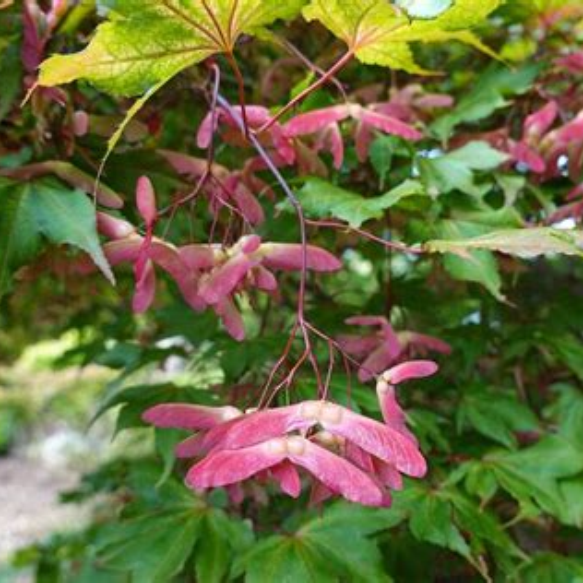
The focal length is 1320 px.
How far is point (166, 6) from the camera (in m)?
0.212
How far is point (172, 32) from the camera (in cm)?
21.7
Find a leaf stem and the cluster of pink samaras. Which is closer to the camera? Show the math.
Leaf stem: at (309, 89), depth ≈ 23.3 cm
Cluster of pink samaras: at (301, 445), depth ≈ 19.7 cm
Compare the depths: 19.7 < 23.3
Closer to the camera: cluster of pink samaras
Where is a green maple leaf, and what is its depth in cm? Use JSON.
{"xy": [559, 246], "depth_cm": 20.9}
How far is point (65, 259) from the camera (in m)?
0.263
